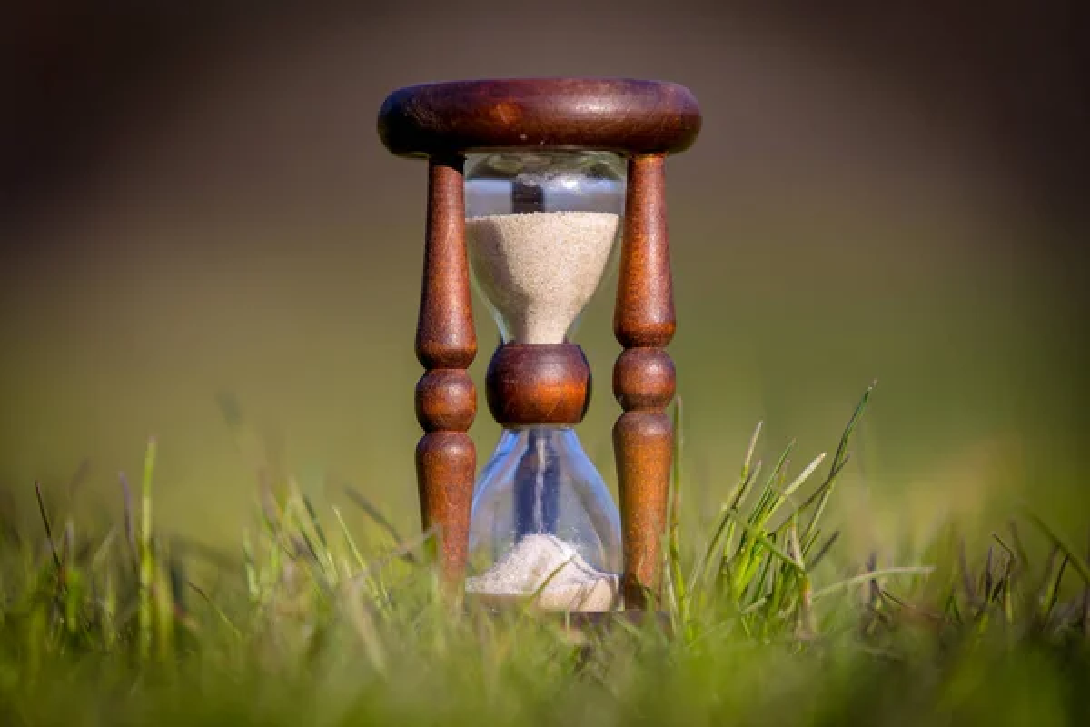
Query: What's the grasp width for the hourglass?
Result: 5 centimetres
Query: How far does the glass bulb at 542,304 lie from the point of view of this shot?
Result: 46 centimetres
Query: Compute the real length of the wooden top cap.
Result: 6 centimetres
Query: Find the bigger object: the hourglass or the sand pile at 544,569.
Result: the hourglass
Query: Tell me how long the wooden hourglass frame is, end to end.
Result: 9 centimetres
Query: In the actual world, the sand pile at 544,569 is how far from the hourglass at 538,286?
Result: 5 centimetres
